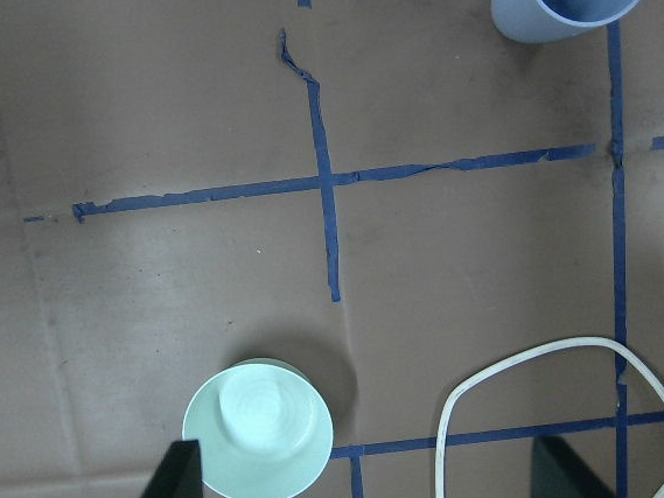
How far away from the viewer does the mint-green bowl @ column 257, row 432 sit? I need it in m. Tell me briefly. Approximately 0.469 m.
depth of pixel column 635, row 194
I need it in m. Tell me briefly. I'd say 0.444 m.
What's the depth to pixel column 50, row 103? I need it in m. Tell me briefly. That's 0.425 m.
please estimate depth for pixel column 491, row 158
I need it in m. Tell me briefly. Around 0.438 m.
How far into the scene is pixel column 117, row 310, counting from the camera? I need it in m. Tell me briefly. Roughly 0.454 m from the viewpoint.
Using depth, how far is the mint-green bowl @ column 257, row 432 from pixel column 491, row 158? I need it in m. Tell me briefly. Straight line: 0.306 m.
